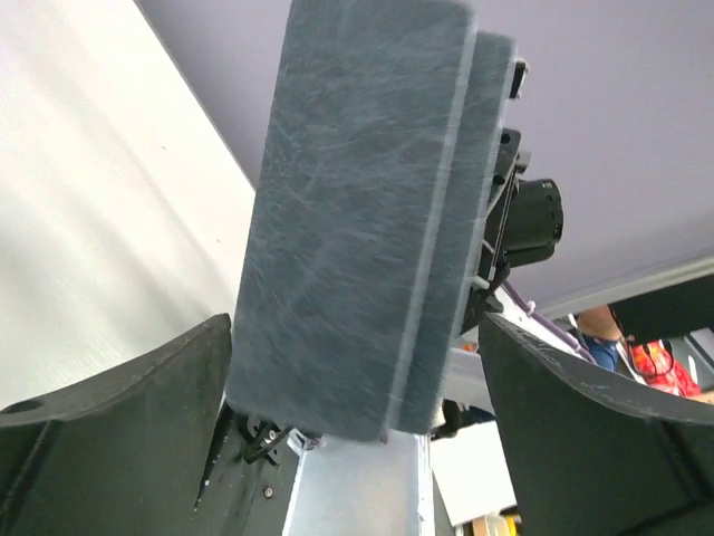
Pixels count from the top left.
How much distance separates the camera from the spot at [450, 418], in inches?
64.2
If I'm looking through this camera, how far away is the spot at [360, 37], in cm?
14.8
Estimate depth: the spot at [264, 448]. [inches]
17.6
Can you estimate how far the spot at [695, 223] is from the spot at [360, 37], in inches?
31.7
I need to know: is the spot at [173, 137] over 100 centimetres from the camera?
no
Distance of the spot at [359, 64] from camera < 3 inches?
no
